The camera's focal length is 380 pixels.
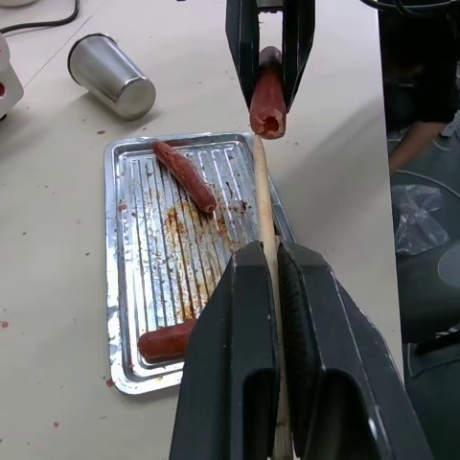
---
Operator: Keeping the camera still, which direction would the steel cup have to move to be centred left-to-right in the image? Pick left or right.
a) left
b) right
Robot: b) right
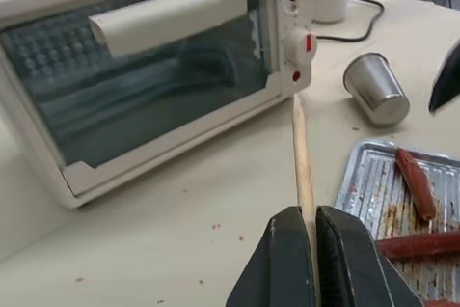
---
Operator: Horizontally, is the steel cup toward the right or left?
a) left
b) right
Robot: b) right
